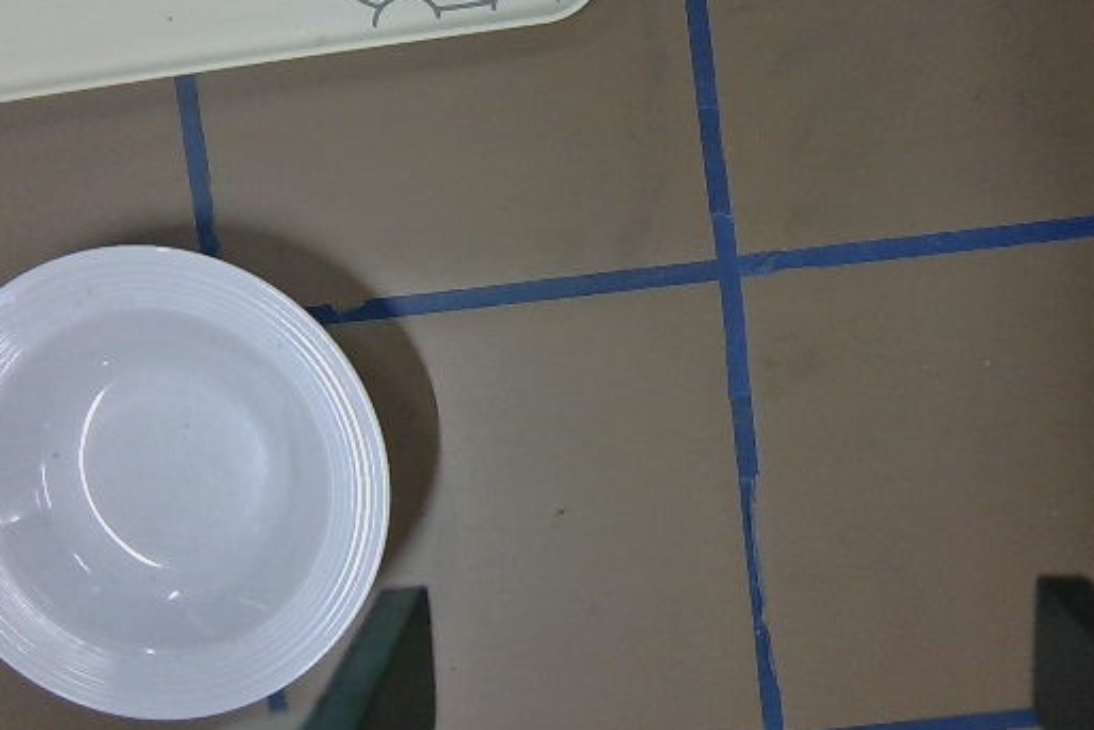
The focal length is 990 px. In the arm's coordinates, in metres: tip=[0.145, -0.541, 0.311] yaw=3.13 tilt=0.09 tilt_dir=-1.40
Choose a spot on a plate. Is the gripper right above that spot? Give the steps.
Plate: at (177, 471)
Going straight down, the gripper lands at: (692, 352)
Offset right in the image ≈ -0.252 m
Offset up in the image ≈ -0.053 m
Image right, in the arm's axes = (cos(yaw), sin(yaw)) = (cos(3.13), sin(3.13)) = (-1.000, 0.012)
Image up, in the arm's axes = (-sin(yaw), cos(yaw)) = (-0.012, -1.000)
Move = offset right · image right + offset up · image up = -0.252 · (-1.000, 0.012) + (-0.053) · (-0.012, -1.000) = (0.253, 0.050) m
New position = tip + move = (0.145, -0.541) + (0.253, 0.050) = (0.398, -0.491) m
Distance to move = √(0.253² + 0.050²) = 0.258 m
Lined up (within 0.02 m)? 0.258 ≥ 0.02, so no
